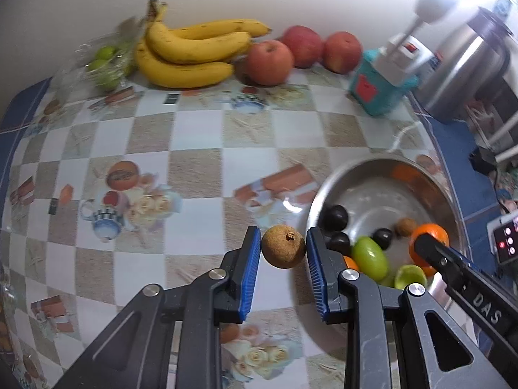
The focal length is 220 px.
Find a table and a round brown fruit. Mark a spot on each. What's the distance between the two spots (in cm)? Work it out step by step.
Table: at (198, 136), depth ≈ 25.9 cm
Round brown fruit: at (283, 247), depth ≈ 11.1 cm
Gap across the image ≈ 13.3 cm
Depth gap = 25.9 − 11.1 = 14.8 cm
Straight-line distance = √(gap across the image² + depth gap²) = √(13.3² + 14.8²) = 19.9 cm
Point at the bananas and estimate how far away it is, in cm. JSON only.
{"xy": [194, 53], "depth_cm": 25.8}
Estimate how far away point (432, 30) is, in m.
0.354
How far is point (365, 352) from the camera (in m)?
0.040
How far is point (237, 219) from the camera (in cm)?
22.7
